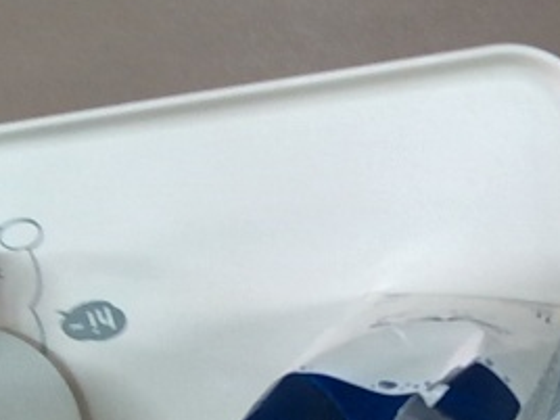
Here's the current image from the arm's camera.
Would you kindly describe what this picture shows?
A white tray with a raised rim and a small grey speech-bubble print sits on a brownish surface, holding a clear and dark blue plastic-looking package and part of a pale rounded object.
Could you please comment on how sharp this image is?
The image is rather soft and slightly blurry, with little fine detail.
In this picture, how far from the camera is the surface at 402,268? Give it in centimeters. Reply in plain English.
Somewhere near 29.1cm.
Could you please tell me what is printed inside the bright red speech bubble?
The speech bubble is grey, not red; it appears to say "Hi".
